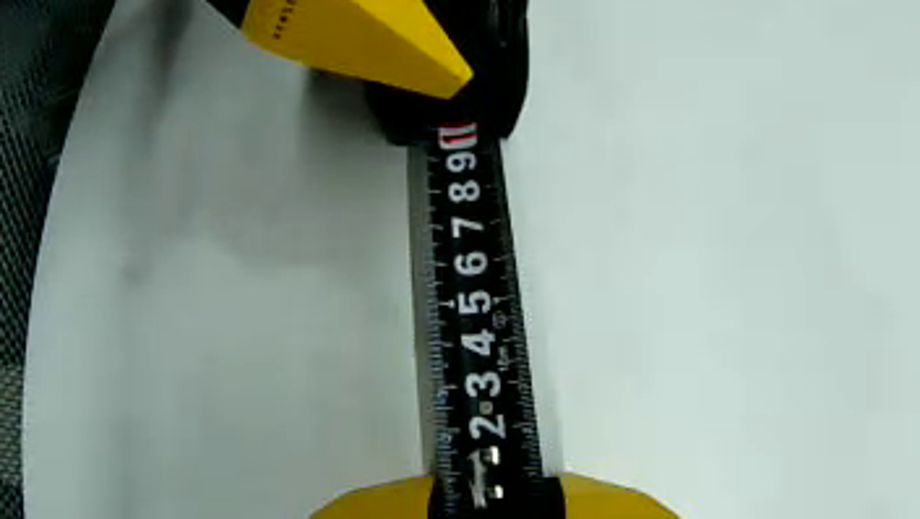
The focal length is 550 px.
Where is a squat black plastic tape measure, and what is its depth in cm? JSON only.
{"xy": [486, 449], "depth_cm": 10.9}
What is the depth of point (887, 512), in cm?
11.8
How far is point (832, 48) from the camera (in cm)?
18.5
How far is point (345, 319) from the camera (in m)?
0.145
